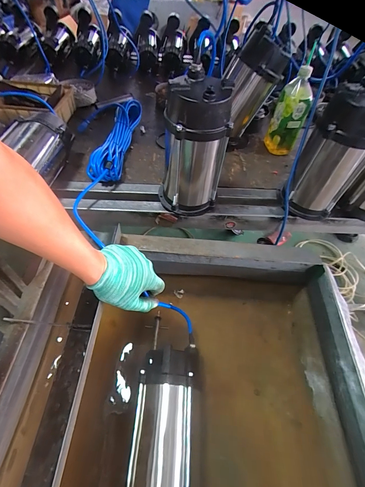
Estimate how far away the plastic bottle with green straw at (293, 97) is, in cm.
70.4
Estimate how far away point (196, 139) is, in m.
0.472
